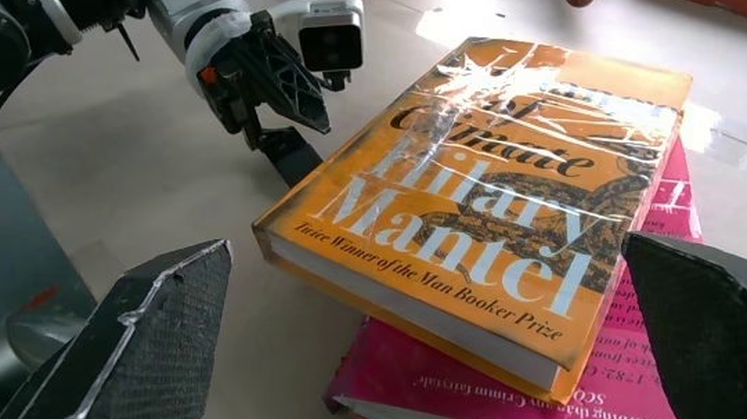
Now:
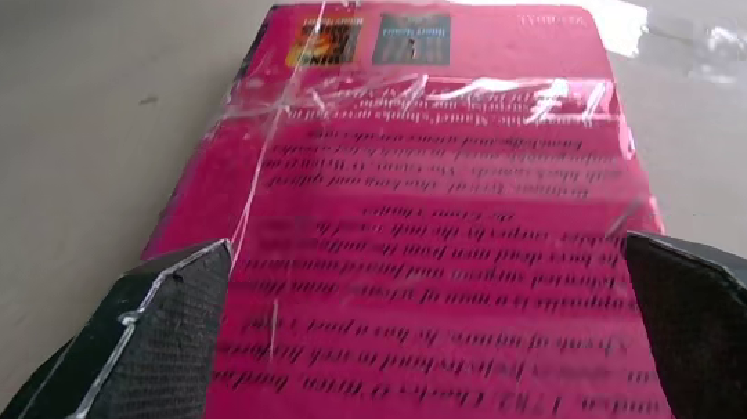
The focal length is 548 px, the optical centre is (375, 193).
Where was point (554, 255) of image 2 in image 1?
hidden
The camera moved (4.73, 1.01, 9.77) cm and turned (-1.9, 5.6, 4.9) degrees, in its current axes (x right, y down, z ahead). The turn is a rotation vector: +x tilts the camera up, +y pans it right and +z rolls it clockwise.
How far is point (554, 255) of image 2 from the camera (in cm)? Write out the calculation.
Match in image 1: hidden, so can't triangulate
Depth by eye ≈ 13.6 cm
